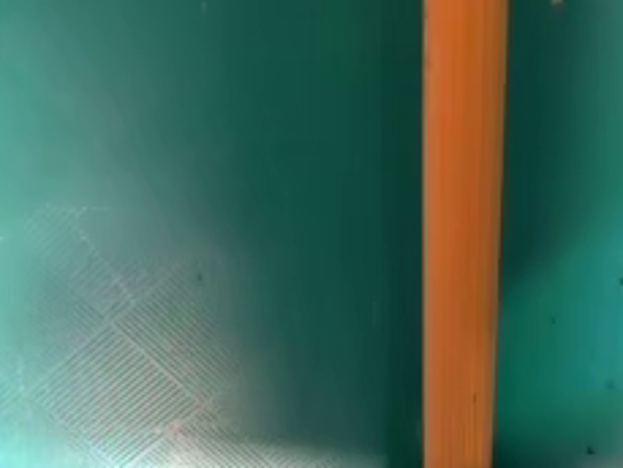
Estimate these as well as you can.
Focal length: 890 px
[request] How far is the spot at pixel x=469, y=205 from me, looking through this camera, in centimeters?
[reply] 7.7cm
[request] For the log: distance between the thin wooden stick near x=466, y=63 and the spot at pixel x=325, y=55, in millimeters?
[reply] 12mm
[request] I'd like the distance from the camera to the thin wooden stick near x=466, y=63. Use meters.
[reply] 0.073m
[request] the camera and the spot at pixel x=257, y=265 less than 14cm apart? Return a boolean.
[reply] true
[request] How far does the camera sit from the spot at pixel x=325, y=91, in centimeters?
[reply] 7.8cm
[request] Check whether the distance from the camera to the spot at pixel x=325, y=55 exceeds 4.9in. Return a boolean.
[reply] false
